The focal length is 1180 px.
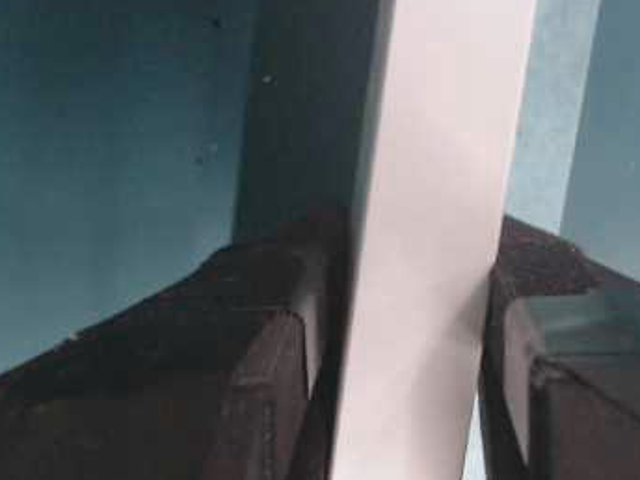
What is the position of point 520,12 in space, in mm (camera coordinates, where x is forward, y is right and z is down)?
(118, 20, -23)

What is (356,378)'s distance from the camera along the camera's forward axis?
12.8cm

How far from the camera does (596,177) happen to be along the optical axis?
168mm

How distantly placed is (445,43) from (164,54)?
0.182 feet

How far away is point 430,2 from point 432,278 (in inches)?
1.14

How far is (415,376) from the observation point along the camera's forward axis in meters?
0.129

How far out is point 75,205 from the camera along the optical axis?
0.169 m

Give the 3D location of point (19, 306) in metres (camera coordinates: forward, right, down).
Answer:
(0.173, -0.043, 0.009)

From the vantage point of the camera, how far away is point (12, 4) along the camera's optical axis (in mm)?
161

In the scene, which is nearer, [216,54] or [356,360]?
[356,360]

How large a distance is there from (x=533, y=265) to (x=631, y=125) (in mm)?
52

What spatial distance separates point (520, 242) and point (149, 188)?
58 millimetres

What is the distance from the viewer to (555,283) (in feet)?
0.371

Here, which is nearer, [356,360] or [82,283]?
[356,360]

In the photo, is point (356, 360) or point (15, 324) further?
point (15, 324)

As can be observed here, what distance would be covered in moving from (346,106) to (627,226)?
0.148ft

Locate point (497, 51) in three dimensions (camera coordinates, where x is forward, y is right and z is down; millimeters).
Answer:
(119, 18, -19)

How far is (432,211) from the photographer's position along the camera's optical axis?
12.4cm

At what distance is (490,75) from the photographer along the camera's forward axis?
0.120 meters

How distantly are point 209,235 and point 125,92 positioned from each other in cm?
2.3

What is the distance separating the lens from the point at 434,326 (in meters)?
0.127
